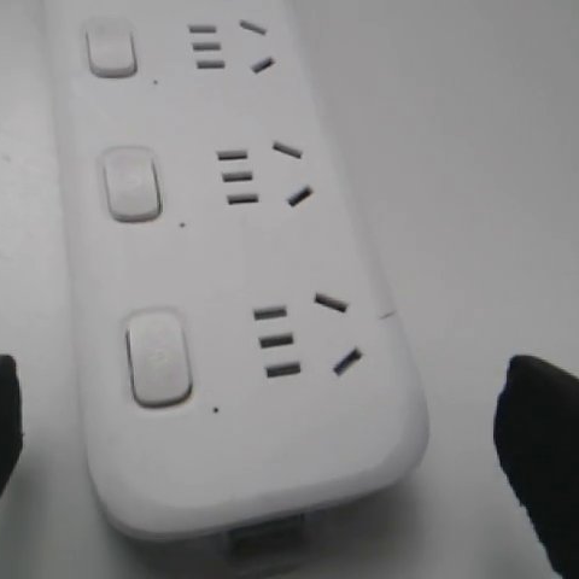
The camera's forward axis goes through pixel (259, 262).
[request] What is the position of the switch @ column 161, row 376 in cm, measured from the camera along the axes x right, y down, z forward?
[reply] (-1.9, 2.2, 11.7)
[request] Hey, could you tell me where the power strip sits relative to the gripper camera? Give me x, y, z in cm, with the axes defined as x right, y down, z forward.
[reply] (-0.1, 2.7, 11.9)
